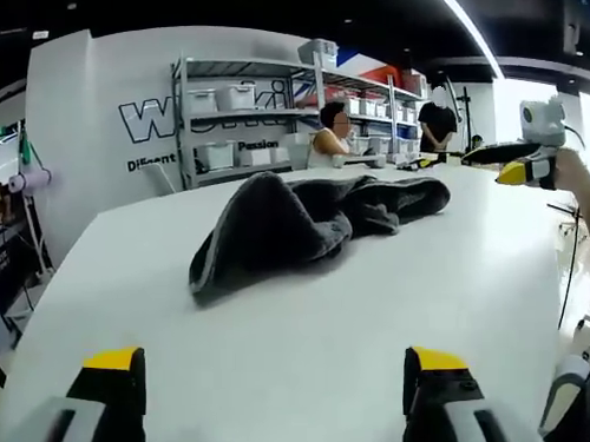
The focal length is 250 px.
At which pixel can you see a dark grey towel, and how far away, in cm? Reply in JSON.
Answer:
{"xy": [303, 218], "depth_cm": 27.9}

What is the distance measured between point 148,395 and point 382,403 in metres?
0.167

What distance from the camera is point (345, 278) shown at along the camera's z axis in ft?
0.908

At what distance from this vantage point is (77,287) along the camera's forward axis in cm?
26.8

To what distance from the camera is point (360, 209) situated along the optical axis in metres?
0.390

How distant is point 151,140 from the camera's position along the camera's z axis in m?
2.195

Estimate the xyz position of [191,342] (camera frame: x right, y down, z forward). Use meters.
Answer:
(-0.090, 0.106, 0.187)

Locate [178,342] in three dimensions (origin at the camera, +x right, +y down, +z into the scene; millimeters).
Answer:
(-103, 107, 186)

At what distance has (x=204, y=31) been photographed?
217.7cm

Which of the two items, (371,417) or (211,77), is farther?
(211,77)

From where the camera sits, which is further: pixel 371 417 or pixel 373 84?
pixel 373 84

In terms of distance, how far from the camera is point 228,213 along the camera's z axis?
25.1 centimetres

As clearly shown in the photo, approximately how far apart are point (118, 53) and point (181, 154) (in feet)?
4.824

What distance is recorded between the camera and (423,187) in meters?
0.461

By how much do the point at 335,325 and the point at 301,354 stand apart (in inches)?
1.71

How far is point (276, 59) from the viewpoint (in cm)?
278.7

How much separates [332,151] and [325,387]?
1.848 metres

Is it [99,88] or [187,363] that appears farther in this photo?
[99,88]
